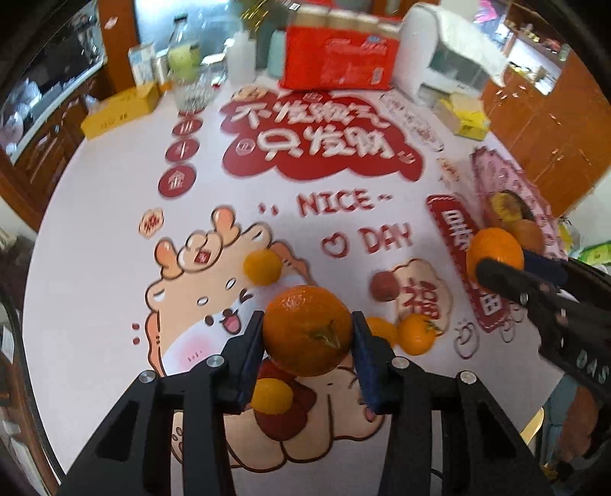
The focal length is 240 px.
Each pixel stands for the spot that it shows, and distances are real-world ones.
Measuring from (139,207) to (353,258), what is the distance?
26.4 centimetres

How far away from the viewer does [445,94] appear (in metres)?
0.389

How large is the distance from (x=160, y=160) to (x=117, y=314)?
22.1 cm

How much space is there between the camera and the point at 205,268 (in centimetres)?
21.5

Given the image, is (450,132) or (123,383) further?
(450,132)

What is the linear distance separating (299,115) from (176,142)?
0.207 meters

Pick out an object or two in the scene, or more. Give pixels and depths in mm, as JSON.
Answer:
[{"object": "small yellow-orange fruit", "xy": [262, 267], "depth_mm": 195}, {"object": "dark red fruit", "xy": [384, 286], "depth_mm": 202}]

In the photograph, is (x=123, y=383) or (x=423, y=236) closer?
(x=123, y=383)

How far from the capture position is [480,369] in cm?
19.4

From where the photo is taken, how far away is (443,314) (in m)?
0.221

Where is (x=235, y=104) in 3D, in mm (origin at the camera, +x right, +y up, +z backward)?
(-126, 282, -350)

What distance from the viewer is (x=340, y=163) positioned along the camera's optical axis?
0.298 meters

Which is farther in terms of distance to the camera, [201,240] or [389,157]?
[389,157]

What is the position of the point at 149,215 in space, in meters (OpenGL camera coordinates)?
(-0.185, 0.051, -0.233)

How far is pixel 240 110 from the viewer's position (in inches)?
13.40

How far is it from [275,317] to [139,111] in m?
0.502

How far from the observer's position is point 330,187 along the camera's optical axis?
27.7 centimetres

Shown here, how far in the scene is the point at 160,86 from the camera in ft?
1.144
